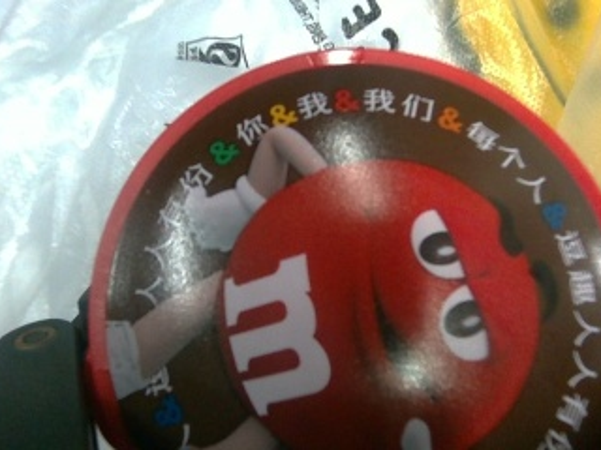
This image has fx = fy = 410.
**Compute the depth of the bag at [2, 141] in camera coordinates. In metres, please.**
Around 0.088 m

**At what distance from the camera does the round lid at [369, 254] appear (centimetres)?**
Around 4.3 cm

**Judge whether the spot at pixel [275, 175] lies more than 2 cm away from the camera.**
Yes

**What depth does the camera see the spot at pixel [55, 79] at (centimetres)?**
Around 9.6 cm

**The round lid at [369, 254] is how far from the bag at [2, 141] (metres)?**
Around 0.088 m

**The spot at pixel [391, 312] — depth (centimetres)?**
Around 4.2 cm

